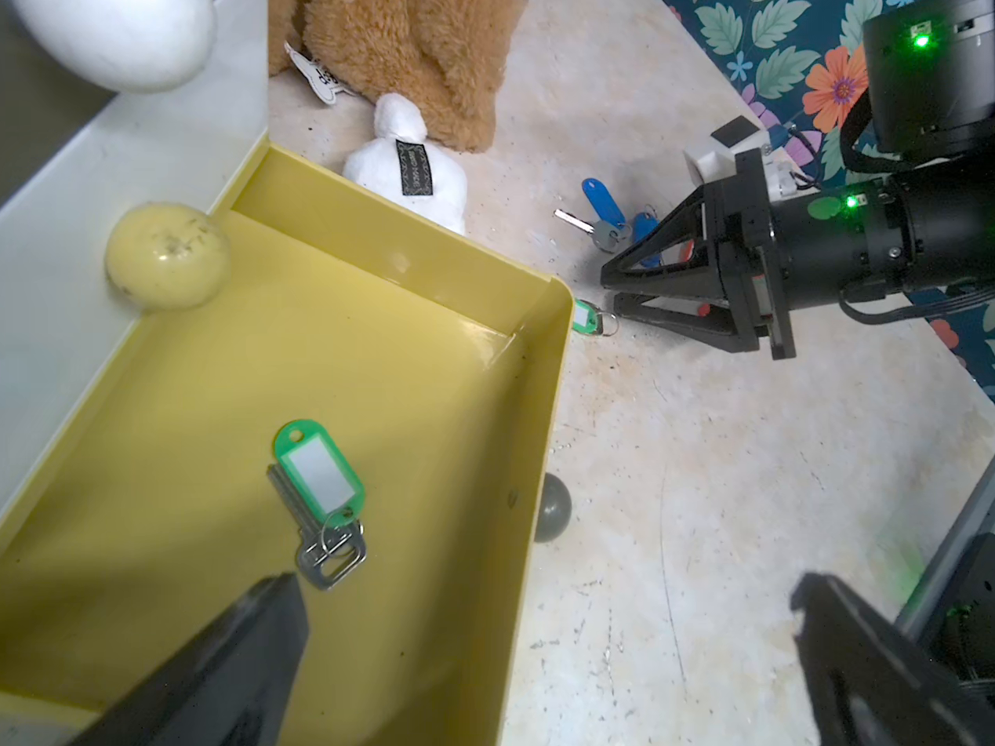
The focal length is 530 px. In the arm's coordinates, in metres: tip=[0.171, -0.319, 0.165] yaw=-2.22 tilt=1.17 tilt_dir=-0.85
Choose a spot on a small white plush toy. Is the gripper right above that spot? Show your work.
Small white plush toy: at (397, 165)
Going straight down, the gripper lands at: (397, 675)
Gap right in the picture ≈ -0.047 m
Gap up in the picture ≈ 0.216 m
Picture right, in the arm's axes = (cos(yaw), sin(yaw)) = (cos(-2.22), sin(-2.22)) = (-0.605, -0.797)
Picture up, in the arm's axes = (-sin(yaw), cos(yaw)) = (0.797, -0.605)
Move = gap right * picture right + gap up * picture up = -0.047 * (-0.605, -0.797) + 0.216 * (0.797, -0.605) = (0.201, -0.093) m
New position = tip + move = (0.171, -0.319) + (0.201, -0.093) = (0.372, -0.412) m
Length of the move = sqrt(0.201^2 + (-0.093)^2) = 0.221 m
Lined up (within 0.02 m)? 0.221 >= 0.02, so no
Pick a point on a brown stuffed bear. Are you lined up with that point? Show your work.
Brown stuffed bear: at (412, 1)
Going straight down, the gripper lands at: (397, 675)
Gap right in the picture ≈ -0.060 m, ignoring height (the point only appears right of the landing spot because of the viewpoint)
Gap up in the picture ≈ 0.294 m
Picture right, in the arm's axes = (cos(yaw), sin(yaw)) = (cos(-2.22), sin(-2.22)) = (-0.605, -0.797)
Picture up, in the arm's axes = (-sin(yaw), cos(yaw)) = (0.797, -0.605)
Move = gap right * picture right + gap up * picture up = -0.060 * (-0.605, -0.797) + 0.294 * (0.797, -0.605) = (0.271, -0.130) m
New position = tip + move = (0.171, -0.319) + (0.271, -0.130) = (0.442, -0.449) m
Length of the move = sqrt(0.271^2 + (-0.130)^2) = 0.301 m
Lined up (within 0.02 m)? 0.301 >= 0.02, so no
